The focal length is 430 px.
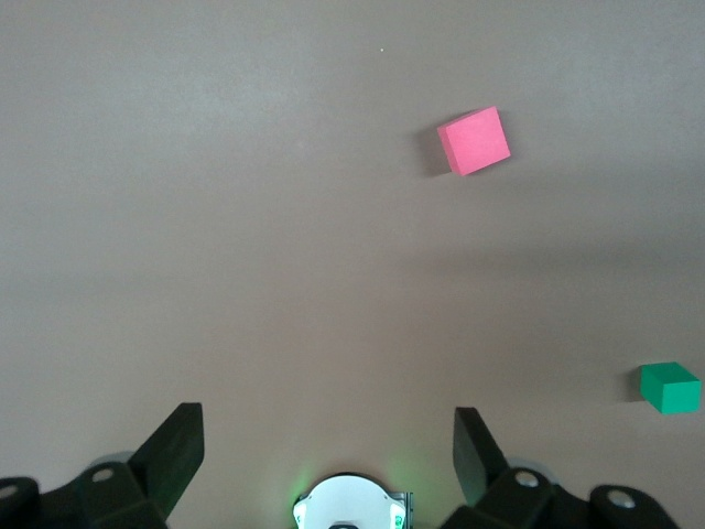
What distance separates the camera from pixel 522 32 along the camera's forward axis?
0.498 m

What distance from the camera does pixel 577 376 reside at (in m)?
0.634

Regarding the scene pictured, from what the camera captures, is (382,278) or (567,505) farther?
(382,278)

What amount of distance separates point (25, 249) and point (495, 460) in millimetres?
711

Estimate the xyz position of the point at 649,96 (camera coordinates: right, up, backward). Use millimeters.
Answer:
(357, 210, -514)

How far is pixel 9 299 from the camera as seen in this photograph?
2.066 feet

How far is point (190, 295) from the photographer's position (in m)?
0.617

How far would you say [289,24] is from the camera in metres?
0.505

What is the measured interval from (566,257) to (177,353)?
0.580m

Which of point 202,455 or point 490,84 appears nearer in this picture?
point 202,455

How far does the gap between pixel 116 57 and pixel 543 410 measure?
30.23 inches

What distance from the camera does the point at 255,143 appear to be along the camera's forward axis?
0.549 metres

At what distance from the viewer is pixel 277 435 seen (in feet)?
2.251

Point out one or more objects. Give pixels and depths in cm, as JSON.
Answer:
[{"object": "red cube", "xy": [476, 140], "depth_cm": 48.2}, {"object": "green cube", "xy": [670, 388], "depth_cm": 58.0}]

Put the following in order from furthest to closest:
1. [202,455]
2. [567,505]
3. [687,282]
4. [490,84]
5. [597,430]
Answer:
[597,430]
[687,282]
[490,84]
[202,455]
[567,505]

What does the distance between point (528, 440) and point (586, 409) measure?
0.101 metres

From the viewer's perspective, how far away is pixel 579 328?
2.002 feet

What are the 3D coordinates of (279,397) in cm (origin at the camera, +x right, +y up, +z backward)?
(-11.9, -19.9, -66.4)
